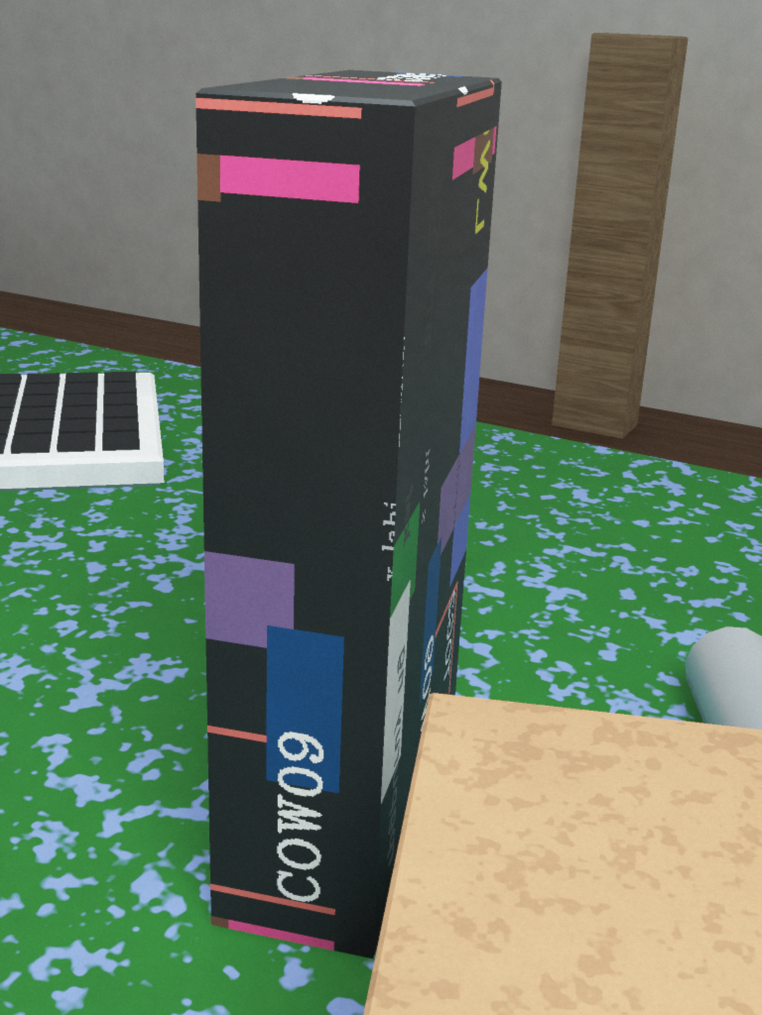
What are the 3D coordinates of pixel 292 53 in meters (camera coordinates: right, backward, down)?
(-0.237, -3.149, -1.212)

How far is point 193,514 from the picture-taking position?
486 millimetres

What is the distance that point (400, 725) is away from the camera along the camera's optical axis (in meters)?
0.26

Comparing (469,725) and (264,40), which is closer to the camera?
(469,725)

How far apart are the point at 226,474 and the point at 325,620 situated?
35 mm

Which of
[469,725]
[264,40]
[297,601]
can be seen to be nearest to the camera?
[469,725]

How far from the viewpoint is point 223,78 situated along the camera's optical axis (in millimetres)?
3270

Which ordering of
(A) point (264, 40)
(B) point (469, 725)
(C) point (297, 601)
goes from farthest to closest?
(A) point (264, 40), (C) point (297, 601), (B) point (469, 725)

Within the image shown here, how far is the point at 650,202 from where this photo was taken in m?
2.56

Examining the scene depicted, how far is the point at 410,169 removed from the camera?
7.71 inches

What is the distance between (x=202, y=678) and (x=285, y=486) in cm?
16.1

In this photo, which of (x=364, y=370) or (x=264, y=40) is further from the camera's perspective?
(x=264, y=40)

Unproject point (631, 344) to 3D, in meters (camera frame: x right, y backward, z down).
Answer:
(0.568, -2.680, -0.370)

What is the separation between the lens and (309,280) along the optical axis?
207mm

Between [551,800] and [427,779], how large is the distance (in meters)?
0.02

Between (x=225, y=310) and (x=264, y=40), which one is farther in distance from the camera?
(x=264, y=40)

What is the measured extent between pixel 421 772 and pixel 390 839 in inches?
3.11

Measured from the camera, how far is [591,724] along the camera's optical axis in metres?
0.21

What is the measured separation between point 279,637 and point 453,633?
0.318 feet

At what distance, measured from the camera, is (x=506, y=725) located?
0.20m

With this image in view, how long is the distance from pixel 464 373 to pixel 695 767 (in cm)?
11.9

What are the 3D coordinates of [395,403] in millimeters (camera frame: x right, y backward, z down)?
(3, -212, -19)

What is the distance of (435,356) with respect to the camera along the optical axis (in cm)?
23.9
